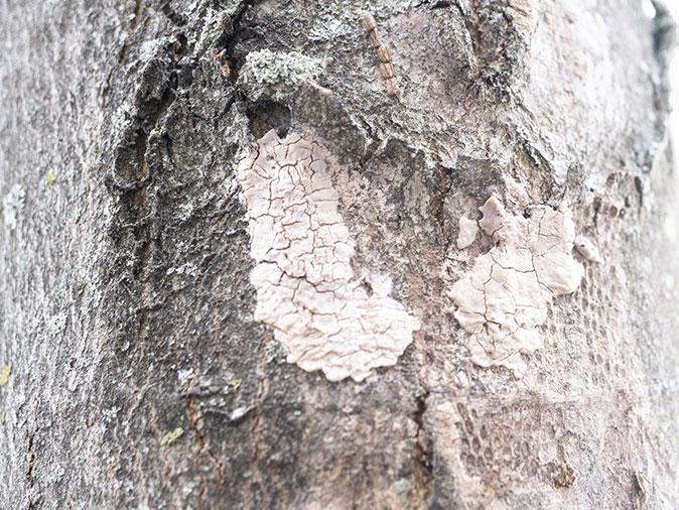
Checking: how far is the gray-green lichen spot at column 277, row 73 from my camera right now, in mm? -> Close to 364 millimetres.
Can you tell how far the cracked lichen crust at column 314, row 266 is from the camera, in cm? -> I'd say 35.6 centimetres.
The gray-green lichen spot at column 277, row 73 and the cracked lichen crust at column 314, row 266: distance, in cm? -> Estimated: 6.8 centimetres.
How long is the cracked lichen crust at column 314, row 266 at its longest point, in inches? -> Around 3.5 inches, longest side.
